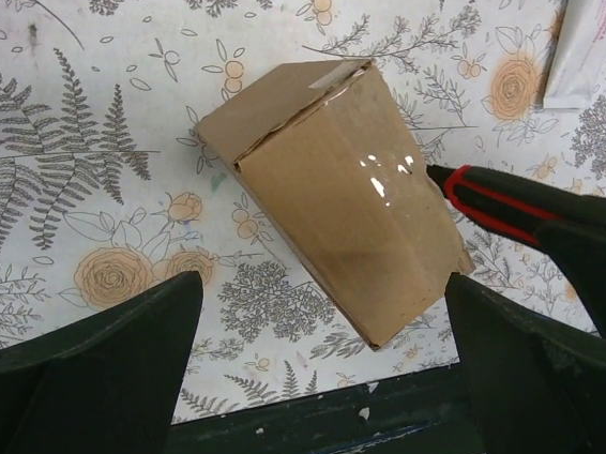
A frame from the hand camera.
The gripper's remaining advance to be level with the tube near x=594, y=4 is 21 centimetres.
The gripper's remaining advance to be level with the box near x=316, y=140 is 4 centimetres.
Compared with the jaws, the tube near x=594, y=4 is off to the right.
